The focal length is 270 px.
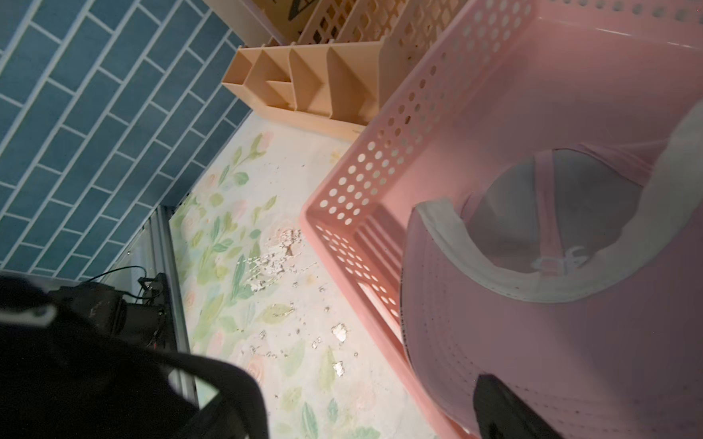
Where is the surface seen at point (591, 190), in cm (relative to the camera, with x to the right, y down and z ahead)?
(18.2, -2.0, 20.3)

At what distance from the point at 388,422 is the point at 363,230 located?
0.18 m

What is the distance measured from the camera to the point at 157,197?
67.1cm

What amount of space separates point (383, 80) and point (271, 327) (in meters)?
0.32

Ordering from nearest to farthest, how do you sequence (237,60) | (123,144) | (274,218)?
(274,218), (237,60), (123,144)

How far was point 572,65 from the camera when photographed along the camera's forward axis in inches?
10.58

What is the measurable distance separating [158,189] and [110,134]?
0.463ft

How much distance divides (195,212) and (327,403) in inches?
18.56

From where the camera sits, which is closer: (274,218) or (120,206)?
(274,218)

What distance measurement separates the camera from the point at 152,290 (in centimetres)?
52.7

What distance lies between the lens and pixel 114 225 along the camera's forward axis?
657mm

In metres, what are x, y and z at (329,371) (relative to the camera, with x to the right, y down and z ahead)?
(-0.024, 0.159, 0.293)

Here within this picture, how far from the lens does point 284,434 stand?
0.29m

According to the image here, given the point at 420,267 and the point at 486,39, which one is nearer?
the point at 420,267

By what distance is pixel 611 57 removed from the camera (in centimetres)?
25.4

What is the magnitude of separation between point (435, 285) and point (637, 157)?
0.595 feet

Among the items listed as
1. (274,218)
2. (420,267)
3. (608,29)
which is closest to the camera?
(420,267)

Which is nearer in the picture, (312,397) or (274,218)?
(312,397)

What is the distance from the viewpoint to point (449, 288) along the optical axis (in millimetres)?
176

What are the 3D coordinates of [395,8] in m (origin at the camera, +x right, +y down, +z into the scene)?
(0.062, -0.272, 0.386)

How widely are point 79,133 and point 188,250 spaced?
0.29 meters

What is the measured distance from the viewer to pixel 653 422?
104mm

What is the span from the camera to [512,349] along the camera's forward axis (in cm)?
14.9
